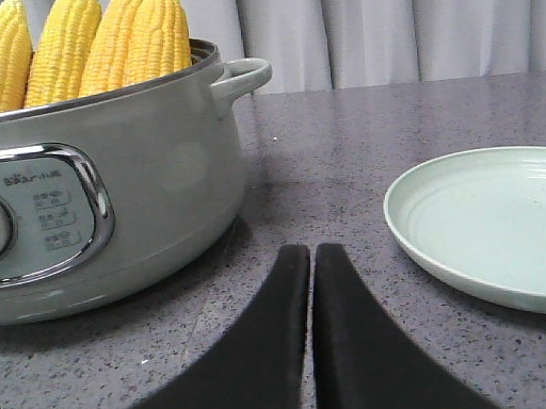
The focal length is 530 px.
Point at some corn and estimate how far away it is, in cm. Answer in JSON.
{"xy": [70, 27], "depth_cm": 42.5}
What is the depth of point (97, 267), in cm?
29.2
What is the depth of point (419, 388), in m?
0.066
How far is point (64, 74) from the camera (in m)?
0.412
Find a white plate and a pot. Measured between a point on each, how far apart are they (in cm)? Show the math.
White plate: at (538, 229), depth ≈ 35.1 cm
Pot: at (103, 190), depth ≈ 28.2 cm
Offset in the image plane ≈ 26.1 cm
Depth offset = 35.1 - 28.2 = 6.9 cm
Straight-line distance = √(offset in the image plane² + depth offset²) = √(26.1² + 6.9²) = 27.0 cm
